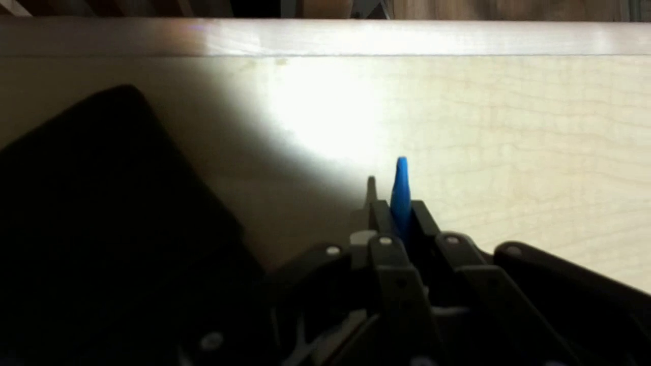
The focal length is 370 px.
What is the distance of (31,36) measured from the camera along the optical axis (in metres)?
0.181

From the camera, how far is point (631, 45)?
22.6 cm

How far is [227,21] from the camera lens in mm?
195

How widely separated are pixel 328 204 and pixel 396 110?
64 mm

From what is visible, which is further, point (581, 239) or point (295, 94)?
point (581, 239)

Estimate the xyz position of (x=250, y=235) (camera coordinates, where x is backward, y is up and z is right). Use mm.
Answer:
(-192, -26, -40)

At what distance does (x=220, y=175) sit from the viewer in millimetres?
191

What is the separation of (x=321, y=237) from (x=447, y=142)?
0.288ft

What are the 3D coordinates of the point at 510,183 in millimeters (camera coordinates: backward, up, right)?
(-213, 1, 104)

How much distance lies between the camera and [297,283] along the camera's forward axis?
104 millimetres

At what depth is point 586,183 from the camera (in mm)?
220

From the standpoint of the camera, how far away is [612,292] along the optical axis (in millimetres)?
100

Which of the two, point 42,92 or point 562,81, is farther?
point 562,81

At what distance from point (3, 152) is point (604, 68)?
1.046 feet

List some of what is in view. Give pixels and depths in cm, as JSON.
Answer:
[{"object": "blue handle", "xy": [401, 190], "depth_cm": 16.2}, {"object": "dark beanie", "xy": [112, 229], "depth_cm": 17.0}]

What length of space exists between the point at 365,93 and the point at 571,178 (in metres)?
0.132

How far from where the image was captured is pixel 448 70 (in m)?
0.209
